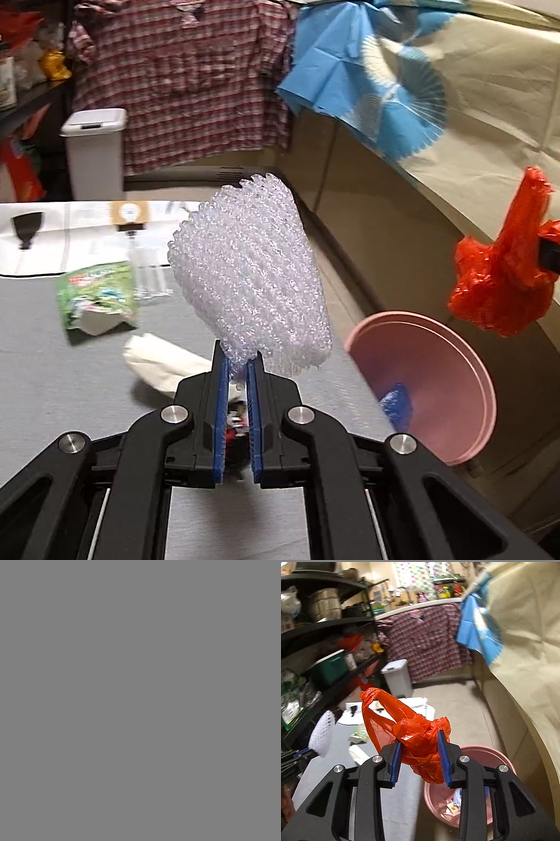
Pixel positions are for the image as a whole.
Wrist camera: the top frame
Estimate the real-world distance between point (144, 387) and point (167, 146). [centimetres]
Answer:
102.8 centimetres
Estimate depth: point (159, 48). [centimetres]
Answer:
83.3 centimetres
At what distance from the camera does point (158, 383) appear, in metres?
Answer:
0.241 metres
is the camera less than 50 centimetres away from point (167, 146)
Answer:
Nope
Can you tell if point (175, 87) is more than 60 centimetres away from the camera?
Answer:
Yep
